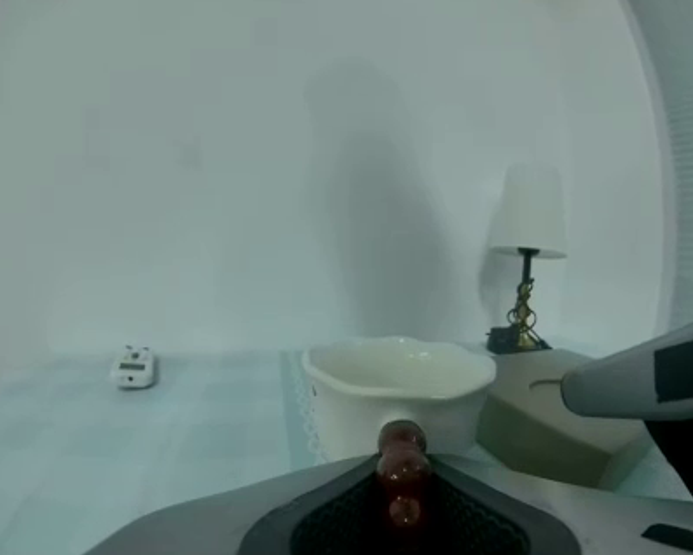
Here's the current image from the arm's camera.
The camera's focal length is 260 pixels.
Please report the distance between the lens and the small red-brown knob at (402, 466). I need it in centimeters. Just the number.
7.1

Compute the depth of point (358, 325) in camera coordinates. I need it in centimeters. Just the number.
46.2

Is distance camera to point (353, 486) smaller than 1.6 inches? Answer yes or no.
no

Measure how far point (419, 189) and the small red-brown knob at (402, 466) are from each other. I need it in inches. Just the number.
19.3

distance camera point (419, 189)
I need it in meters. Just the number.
0.487

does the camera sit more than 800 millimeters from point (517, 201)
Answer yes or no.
no

